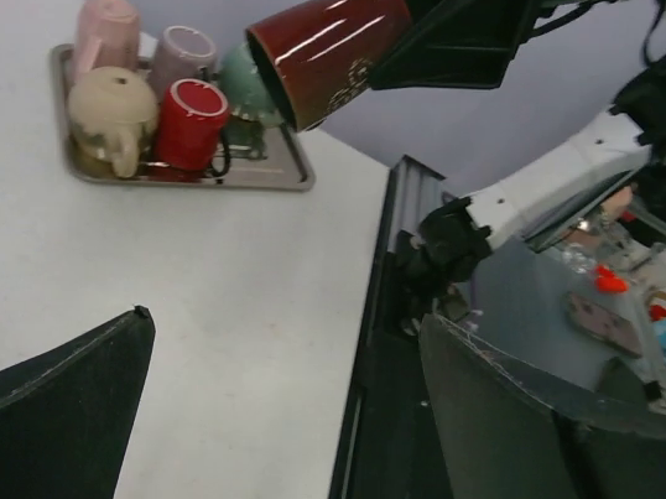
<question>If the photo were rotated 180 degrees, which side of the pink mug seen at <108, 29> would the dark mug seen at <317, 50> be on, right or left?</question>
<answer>Left.</answer>
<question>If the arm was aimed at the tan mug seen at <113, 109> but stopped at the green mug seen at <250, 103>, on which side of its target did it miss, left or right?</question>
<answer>Right.</answer>
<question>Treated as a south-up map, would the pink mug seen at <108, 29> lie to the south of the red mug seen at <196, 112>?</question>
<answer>Yes.</answer>
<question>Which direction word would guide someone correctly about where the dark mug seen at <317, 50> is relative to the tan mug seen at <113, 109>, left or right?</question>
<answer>Right.</answer>
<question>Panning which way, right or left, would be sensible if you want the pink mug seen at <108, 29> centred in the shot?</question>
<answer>Left.</answer>
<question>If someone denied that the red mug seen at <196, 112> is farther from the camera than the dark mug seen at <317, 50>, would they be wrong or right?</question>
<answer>Wrong.</answer>
